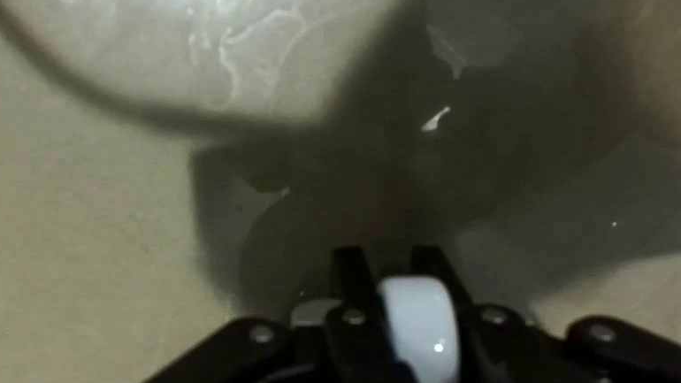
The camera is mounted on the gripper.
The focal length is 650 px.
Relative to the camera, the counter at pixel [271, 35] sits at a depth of 15.3 cm.
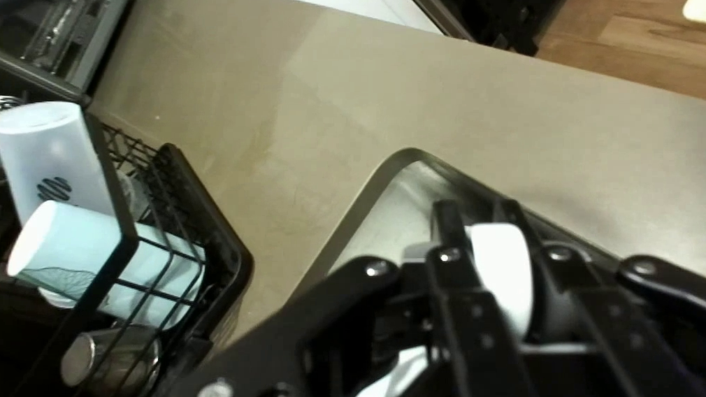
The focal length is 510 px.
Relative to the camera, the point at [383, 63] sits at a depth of 47.1 cm.
